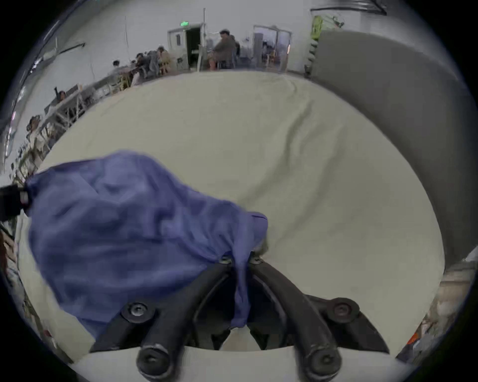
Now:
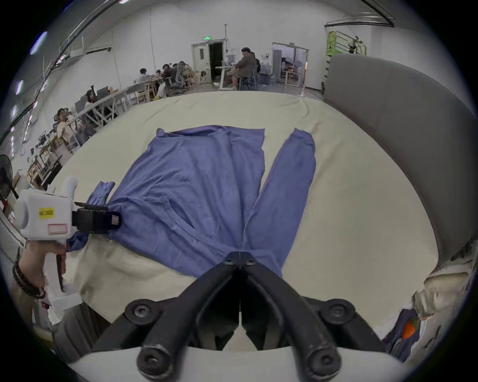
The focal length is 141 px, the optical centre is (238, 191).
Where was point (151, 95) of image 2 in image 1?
[125, 87]
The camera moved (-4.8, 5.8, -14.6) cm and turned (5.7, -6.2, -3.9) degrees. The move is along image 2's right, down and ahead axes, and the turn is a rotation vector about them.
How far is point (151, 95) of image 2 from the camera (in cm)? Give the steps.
Match in image 1: (125, 87)
Lens distortion: too large to triangulate
Depth by eye ≈ 347.4 cm
